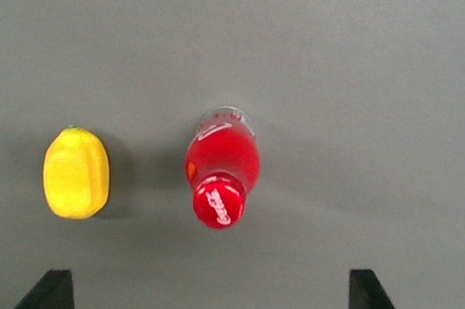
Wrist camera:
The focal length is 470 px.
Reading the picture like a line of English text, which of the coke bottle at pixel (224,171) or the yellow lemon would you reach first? the yellow lemon
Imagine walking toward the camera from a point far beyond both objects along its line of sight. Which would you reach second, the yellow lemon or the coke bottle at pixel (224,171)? the coke bottle
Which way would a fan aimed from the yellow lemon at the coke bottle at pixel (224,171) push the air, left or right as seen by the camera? right
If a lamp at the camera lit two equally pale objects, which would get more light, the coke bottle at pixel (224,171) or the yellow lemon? the coke bottle
